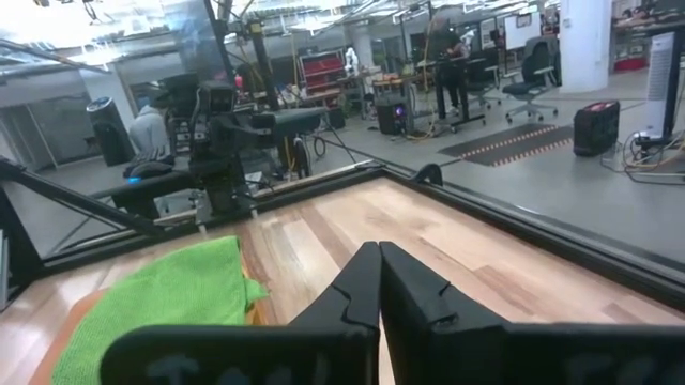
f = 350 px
Which one is more in the foreground, point column 608, row 281 or point column 310, row 75?
Options: point column 310, row 75 | point column 608, row 281
Answer:
point column 608, row 281
Need the camera-distance difference: point column 70, row 45 minus point column 101, row 107.
Options: 3.4 m | 2.4 m
Answer:
2.4 m
In this picture, how far from the camera is point column 447, row 231?
Options: 1.5 m | 0.9 m | 0.5 m
Answer:
0.5 m
From this vantage point, how far off is point column 632, row 34?
Options: 0.5 m | 1.1 m | 4.6 m | 2.2 m
Answer:
4.6 m
How far apart are point column 608, row 281 and point column 310, row 75 in real space, point to point?
Options: 6.9 m | 2.4 m | 4.8 m | 3.4 m
Answer:
4.8 m
